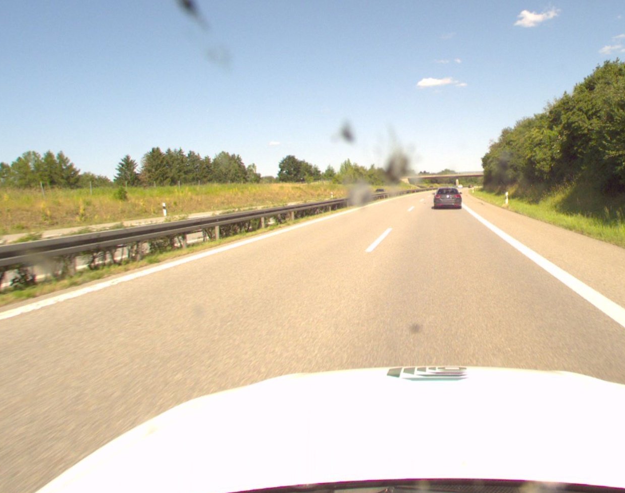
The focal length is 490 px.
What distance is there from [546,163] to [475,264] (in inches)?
1250

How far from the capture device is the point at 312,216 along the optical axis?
80.0 ft

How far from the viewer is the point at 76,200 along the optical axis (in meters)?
39.4

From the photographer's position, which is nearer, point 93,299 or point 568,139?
point 93,299

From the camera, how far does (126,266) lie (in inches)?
415

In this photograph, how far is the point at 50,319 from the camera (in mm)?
6587

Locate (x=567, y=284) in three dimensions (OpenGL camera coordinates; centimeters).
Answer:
(400, -63, -712)

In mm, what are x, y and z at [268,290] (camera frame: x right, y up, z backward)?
(-551, -604, -7575)

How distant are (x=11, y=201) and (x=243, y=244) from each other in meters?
26.7

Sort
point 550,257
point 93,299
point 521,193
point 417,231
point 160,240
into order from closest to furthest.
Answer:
point 93,299
point 550,257
point 160,240
point 417,231
point 521,193

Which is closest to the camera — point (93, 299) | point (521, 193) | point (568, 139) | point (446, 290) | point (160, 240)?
point (446, 290)

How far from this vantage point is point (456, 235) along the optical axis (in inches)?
556

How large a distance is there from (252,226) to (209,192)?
40.0 m

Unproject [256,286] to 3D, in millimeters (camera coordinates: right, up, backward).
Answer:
(-759, -568, -7927)

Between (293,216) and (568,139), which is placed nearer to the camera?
(293,216)

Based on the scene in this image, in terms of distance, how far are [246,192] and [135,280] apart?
189ft

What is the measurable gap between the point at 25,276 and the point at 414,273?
634 cm

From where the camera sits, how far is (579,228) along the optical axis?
14.3 m

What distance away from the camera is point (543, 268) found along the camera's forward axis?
27.1ft

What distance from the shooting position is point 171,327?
590cm

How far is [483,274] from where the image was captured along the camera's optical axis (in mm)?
7939

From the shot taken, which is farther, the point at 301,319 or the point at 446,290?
the point at 446,290

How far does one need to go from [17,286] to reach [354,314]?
6.01 metres
